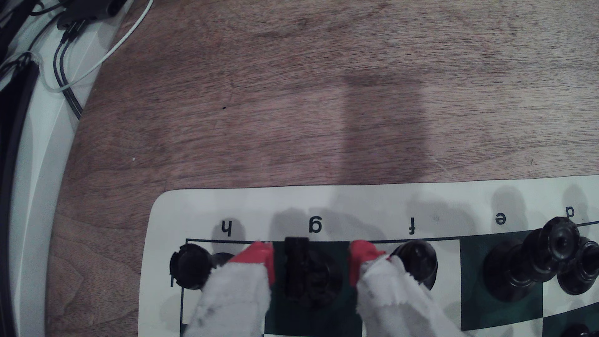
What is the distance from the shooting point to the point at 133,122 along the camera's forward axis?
0.638ft

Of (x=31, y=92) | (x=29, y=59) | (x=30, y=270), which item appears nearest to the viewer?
(x=30, y=270)

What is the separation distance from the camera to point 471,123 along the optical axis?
0.522ft

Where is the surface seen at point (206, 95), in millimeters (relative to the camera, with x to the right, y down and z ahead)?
(-56, -42, 191)

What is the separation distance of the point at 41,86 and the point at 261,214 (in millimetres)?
271

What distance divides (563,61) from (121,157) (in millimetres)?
254

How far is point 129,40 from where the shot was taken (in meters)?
0.229

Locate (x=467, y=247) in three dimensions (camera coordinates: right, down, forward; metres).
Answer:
(0.060, 0.028, 0.138)

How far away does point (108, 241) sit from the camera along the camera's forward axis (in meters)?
0.168

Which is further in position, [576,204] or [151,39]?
[151,39]

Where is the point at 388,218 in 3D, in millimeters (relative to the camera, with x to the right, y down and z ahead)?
(29, 17, 149)

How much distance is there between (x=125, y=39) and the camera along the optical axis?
0.231 meters

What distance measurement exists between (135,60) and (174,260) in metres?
0.159

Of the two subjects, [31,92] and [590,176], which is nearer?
[590,176]

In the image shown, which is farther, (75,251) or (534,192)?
(75,251)

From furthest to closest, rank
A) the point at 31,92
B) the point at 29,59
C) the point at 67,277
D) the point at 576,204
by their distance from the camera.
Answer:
1. the point at 29,59
2. the point at 31,92
3. the point at 67,277
4. the point at 576,204

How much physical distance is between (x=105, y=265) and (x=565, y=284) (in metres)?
0.214

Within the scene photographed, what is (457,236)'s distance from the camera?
141 millimetres

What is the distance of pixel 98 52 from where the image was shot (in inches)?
10.46

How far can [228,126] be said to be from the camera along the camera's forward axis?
180 millimetres

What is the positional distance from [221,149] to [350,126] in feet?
0.198

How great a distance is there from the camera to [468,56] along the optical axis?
17.4cm

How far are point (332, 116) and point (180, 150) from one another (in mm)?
76
